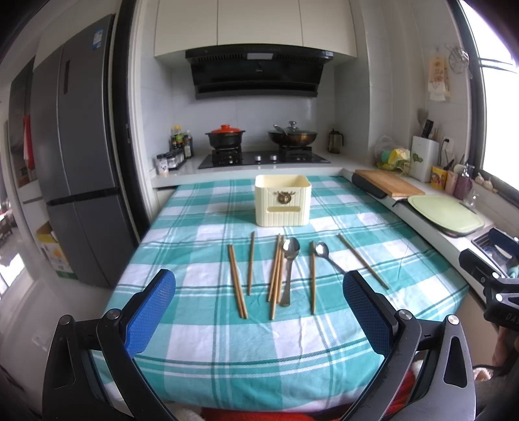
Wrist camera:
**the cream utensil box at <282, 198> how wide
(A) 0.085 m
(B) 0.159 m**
(B) 0.159 m

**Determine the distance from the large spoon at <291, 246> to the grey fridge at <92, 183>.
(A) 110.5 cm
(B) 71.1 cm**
(A) 110.5 cm

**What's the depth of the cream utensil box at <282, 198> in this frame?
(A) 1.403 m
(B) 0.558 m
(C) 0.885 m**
(B) 0.558 m

